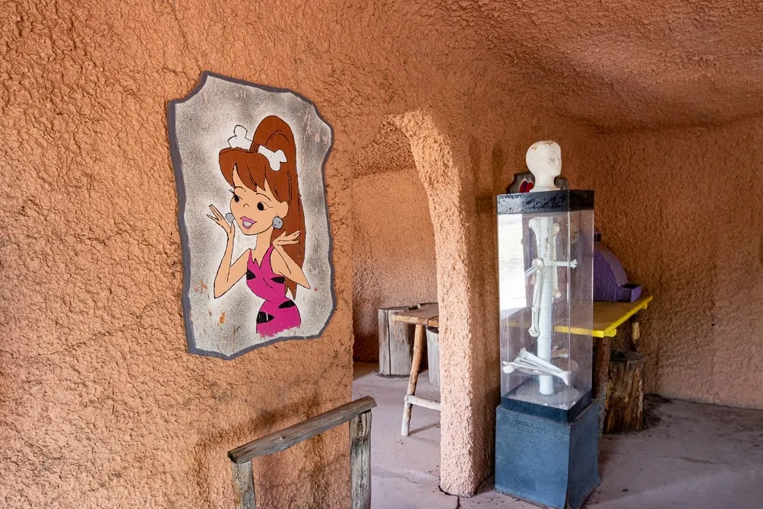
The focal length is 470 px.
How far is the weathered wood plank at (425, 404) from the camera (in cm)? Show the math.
Edges: (404, 398), (441, 406)
Real size ≈ 26.4 cm
Size in the image = √((441 − 404)² + (406 − 398)²) = 38 px
Distance from the camera = focal length × real size ÷ size in the image = 470 × 26.4 ÷ 38 = 326.5 cm
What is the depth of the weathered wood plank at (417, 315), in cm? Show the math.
Edges: (392, 315), (438, 315)
Real size ≈ 34.9 cm
Size in the image = 438 − 392 = 46 px
Distance from the camera = focal length × real size ÷ size in the image = 470 × 34.9 ÷ 46 = 356.6 cm
